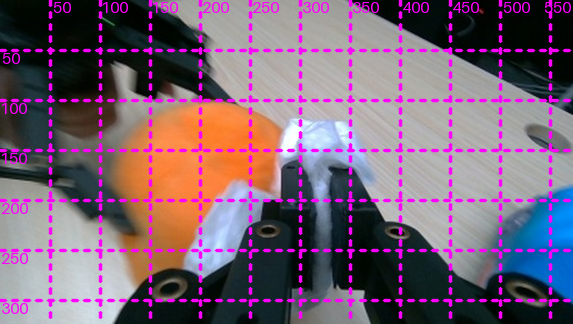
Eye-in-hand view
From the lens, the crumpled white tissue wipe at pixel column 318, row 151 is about 91mm away.
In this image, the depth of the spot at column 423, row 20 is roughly 1447mm.
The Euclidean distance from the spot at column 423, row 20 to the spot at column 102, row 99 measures 1637mm.
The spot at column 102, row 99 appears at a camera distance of 178mm.
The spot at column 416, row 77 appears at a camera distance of 407mm.
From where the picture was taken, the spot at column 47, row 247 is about 204mm away.
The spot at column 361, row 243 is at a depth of 74mm.
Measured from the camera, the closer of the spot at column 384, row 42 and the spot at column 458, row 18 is the spot at column 384, row 42.
